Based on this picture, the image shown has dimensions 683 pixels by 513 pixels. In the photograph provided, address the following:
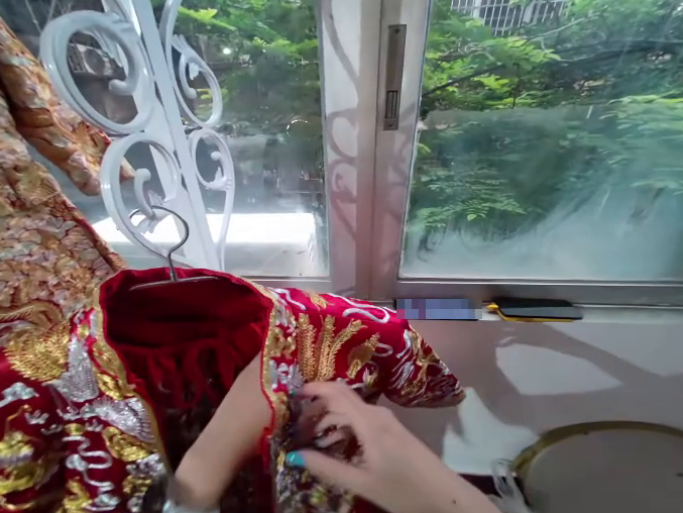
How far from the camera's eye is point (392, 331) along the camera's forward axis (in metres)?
0.384

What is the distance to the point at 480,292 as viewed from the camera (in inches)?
31.42

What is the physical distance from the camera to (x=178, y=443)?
31.8 centimetres

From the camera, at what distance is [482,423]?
1052 mm

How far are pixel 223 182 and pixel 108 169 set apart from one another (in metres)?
0.196

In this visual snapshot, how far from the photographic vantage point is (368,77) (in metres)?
0.466

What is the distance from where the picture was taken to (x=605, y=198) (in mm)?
656

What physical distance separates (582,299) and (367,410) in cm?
75.4

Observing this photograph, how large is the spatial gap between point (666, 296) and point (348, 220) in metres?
0.763

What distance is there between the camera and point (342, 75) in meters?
0.464

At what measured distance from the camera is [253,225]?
1150 mm

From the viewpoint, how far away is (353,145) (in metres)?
0.542

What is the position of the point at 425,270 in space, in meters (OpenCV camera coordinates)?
(0.184, 0.038, 0.745)

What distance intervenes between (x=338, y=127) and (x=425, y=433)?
122.0 centimetres

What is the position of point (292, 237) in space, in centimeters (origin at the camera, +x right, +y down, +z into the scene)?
(-18.1, -9.4, 116.0)

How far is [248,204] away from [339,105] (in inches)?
11.64

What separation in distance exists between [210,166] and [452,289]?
640 mm

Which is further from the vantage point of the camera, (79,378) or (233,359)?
(233,359)

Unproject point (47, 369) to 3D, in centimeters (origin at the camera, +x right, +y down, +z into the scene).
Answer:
(-23.5, 12.0, 25.0)
